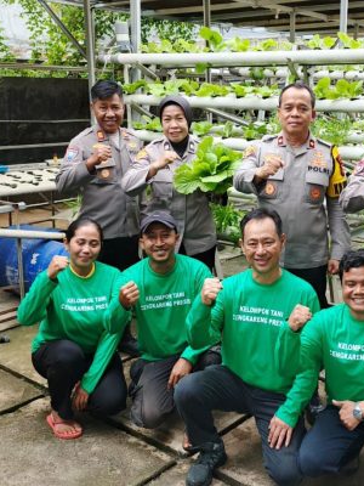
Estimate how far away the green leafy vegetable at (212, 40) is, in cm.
510.9
